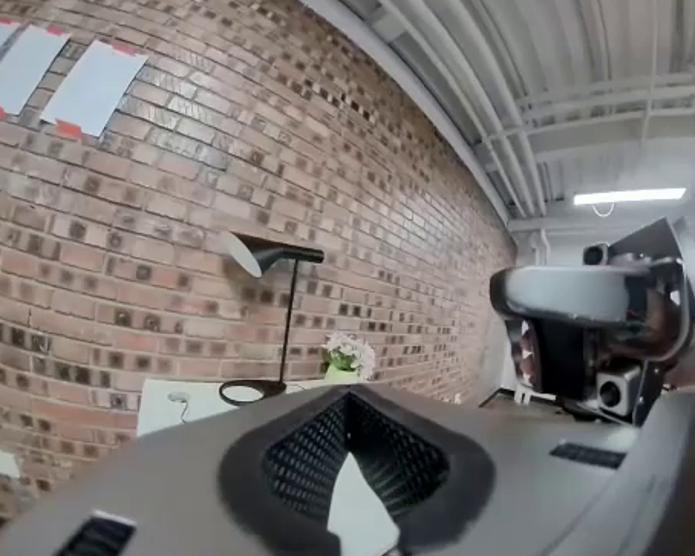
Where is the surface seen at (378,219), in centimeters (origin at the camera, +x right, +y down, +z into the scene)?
(14.4, -26.6, 103.2)

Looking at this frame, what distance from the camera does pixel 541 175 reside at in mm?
2161

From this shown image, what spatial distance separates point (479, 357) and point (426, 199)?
69.81 inches

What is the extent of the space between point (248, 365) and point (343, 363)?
0.32 m

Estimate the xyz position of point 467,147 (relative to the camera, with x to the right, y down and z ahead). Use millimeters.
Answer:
(1065, -1141, 1744)

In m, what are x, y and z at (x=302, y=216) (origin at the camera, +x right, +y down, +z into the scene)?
(-0.157, -0.214, 0.778)

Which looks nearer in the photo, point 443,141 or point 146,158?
point 146,158

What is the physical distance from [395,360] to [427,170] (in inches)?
44.53

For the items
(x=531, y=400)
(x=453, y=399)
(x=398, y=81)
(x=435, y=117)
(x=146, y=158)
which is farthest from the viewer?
(x=531, y=400)

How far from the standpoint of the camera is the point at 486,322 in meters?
2.17

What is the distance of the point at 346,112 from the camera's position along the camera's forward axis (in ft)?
2.87

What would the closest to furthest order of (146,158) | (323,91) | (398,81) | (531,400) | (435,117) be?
(146,158)
(323,91)
(398,81)
(435,117)
(531,400)

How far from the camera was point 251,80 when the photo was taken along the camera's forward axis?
60.1 cm

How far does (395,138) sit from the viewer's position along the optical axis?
109.9 cm

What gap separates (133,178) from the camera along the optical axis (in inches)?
17.16

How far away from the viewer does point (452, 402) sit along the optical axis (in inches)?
68.69

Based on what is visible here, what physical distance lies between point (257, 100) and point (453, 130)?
5.230 ft

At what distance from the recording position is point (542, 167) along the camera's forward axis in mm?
2039

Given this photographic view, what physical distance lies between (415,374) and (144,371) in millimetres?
1299

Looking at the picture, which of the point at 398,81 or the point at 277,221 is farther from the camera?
the point at 398,81

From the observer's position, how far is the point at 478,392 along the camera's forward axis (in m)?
2.25

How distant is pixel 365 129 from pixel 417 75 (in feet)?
3.40

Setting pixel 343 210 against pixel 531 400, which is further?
pixel 531 400
